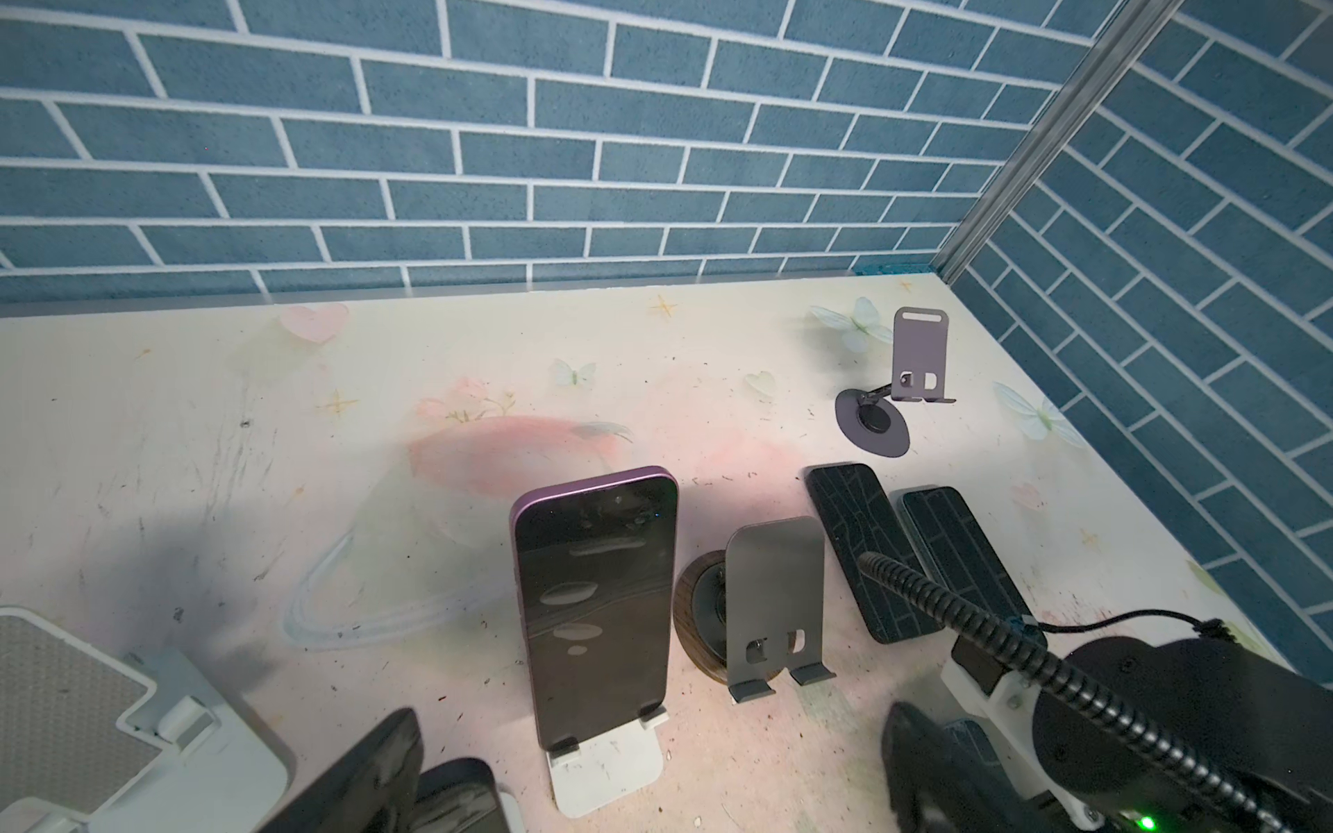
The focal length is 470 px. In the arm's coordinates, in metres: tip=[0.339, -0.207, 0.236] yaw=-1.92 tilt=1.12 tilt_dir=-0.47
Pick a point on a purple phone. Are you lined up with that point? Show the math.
Purple phone: pixel (600, 600)
Going straight down, the gripper lands at: (564, 777)
Offset right in the image ≈ -0.001 m
Offset up in the image ≈ 0.055 m
Image right, in the arm's axes = (cos(yaw), sin(yaw)) = (cos(-1.92), sin(-1.92)) = (-0.342, -0.940)
Image up, in the arm's axes = (-sin(yaw), cos(yaw)) = (0.940, -0.342)
Move = offset right × image right + offset up × image up = -0.001 × (-0.342, -0.940) + 0.055 × (0.940, -0.342) = (0.052, -0.018) m
Goal = tip + move = (0.339, -0.207) + (0.052, -0.018) = (0.391, -0.225) m
Distance to move = √(0.052² + (-0.018)²) = 0.055 m
Lined up (within 0.02 m)? 0.055 ≥ 0.02, so no
